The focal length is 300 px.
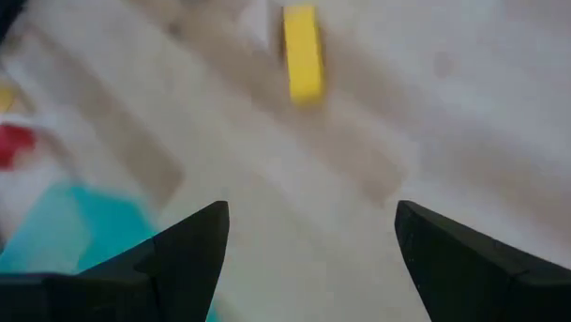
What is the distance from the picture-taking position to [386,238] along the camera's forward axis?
20.7 cm

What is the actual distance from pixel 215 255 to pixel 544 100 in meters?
0.213

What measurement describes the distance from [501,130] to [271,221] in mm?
169

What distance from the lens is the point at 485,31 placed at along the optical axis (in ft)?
0.669

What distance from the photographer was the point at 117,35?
13.61 inches

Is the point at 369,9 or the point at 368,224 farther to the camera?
the point at 369,9

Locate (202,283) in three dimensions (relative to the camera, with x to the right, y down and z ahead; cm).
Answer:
(-2.3, 3.4, 8.3)

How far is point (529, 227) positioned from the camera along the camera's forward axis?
0.586 ft

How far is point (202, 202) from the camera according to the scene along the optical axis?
0.878 feet

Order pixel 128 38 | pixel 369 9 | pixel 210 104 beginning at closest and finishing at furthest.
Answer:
1. pixel 369 9
2. pixel 210 104
3. pixel 128 38

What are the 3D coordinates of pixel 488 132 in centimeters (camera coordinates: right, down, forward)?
(13.0, -1.8, 19.4)

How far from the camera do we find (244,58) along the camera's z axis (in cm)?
27.4

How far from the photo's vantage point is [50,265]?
0.979ft

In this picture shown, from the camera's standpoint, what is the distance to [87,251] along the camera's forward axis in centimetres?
31.1

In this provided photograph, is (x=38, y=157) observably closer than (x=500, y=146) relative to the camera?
No

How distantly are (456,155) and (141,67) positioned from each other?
0.308 metres

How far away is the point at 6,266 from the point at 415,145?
0.357 meters
